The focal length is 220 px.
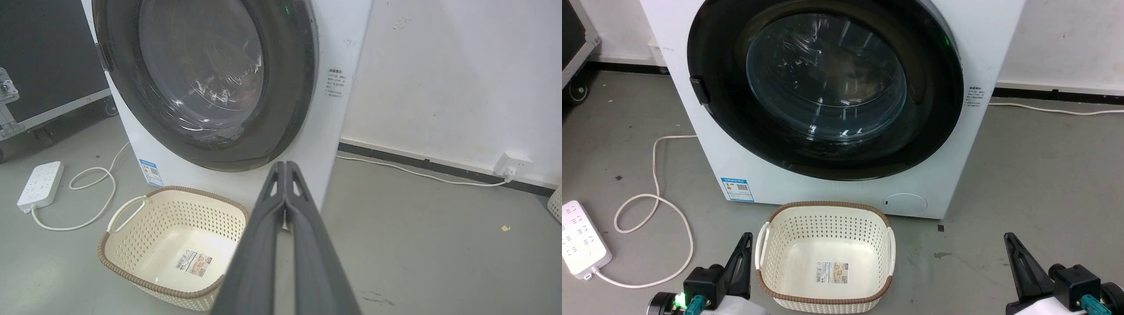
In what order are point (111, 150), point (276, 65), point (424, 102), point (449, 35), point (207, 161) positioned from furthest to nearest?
point (111, 150), point (424, 102), point (449, 35), point (207, 161), point (276, 65)

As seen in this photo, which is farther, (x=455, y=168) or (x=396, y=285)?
(x=455, y=168)

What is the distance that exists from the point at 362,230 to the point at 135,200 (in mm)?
657

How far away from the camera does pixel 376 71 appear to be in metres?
0.810

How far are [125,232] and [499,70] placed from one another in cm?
122.4

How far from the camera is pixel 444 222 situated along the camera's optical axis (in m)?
0.716

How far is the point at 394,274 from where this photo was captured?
573mm

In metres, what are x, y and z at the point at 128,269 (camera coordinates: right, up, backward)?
(-0.366, -0.280, -0.506)

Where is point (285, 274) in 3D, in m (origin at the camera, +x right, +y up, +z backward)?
(0.014, -0.312, -0.557)

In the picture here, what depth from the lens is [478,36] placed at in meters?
0.655

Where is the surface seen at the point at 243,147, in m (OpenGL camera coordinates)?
(-0.075, 0.017, -0.447)

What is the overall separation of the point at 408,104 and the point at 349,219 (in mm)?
510

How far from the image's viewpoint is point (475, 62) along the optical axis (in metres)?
0.695

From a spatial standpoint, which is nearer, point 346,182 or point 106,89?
point 346,182

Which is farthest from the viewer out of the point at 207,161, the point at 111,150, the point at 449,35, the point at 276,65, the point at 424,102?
the point at 111,150

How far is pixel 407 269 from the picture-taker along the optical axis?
58.6 cm

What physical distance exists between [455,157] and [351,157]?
1.376 feet

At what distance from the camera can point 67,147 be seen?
975mm

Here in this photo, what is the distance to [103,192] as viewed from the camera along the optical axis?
2.474ft

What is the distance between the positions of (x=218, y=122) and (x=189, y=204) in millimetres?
254

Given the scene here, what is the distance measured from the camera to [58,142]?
1.013m

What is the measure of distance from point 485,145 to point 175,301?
1.154 meters

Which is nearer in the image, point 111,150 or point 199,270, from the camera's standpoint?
point 199,270
